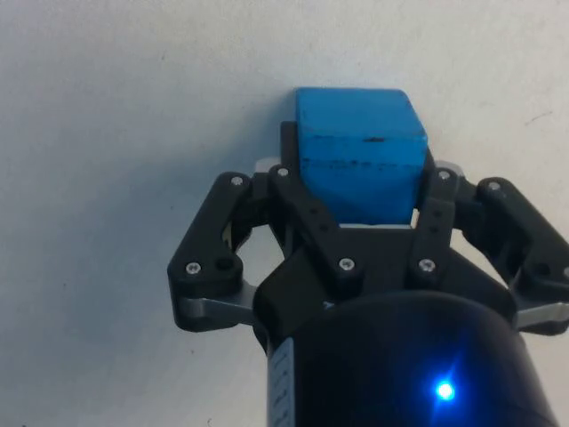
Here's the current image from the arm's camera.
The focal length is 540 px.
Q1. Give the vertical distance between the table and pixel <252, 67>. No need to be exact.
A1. 0 inches.

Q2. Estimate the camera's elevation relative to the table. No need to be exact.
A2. 10 inches.

